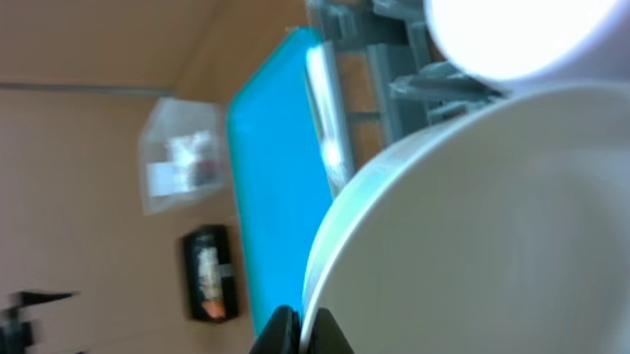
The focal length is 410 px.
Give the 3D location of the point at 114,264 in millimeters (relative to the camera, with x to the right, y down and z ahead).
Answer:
(-523, 229, 1053)

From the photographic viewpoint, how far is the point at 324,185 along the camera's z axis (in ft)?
1.544

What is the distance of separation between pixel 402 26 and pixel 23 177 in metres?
1.005

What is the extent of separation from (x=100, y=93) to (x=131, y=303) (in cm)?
56.3

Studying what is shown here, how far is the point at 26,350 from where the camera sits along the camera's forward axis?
605mm

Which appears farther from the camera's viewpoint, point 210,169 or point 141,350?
point 141,350

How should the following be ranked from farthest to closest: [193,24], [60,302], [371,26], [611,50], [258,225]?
[60,302] → [193,24] → [258,225] → [371,26] → [611,50]

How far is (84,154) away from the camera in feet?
3.394

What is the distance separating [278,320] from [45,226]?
1.111 m

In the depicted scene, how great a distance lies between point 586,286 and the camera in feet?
0.460

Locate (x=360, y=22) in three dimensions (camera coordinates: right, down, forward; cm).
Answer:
(3.3, -11.4, 30.3)

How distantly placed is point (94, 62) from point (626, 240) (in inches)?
39.25

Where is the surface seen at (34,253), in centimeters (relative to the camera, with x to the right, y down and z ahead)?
(-67.6, 18.4, 96.3)

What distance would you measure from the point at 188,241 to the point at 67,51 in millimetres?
488

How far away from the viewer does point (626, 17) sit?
0.146m

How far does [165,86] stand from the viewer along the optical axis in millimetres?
1079

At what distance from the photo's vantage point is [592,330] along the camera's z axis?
0.461ft

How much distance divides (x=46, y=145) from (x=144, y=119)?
24.6 cm

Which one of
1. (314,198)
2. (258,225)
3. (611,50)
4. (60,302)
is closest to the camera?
(611,50)

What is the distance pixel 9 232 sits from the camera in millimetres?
940

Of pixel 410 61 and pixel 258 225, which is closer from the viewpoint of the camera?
pixel 410 61

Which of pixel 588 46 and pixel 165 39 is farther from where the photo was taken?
pixel 165 39

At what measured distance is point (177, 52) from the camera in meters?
0.908
